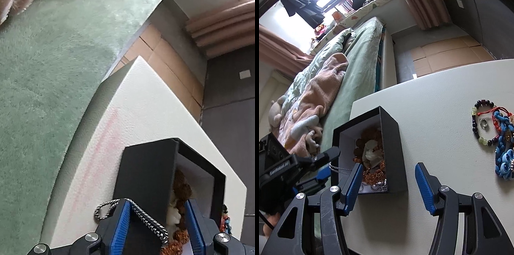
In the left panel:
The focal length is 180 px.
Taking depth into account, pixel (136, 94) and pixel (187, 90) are one hundred seven centimetres apart.
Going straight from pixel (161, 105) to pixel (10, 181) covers eighteen centimetres.
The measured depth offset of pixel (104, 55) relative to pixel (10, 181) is eight centimetres.
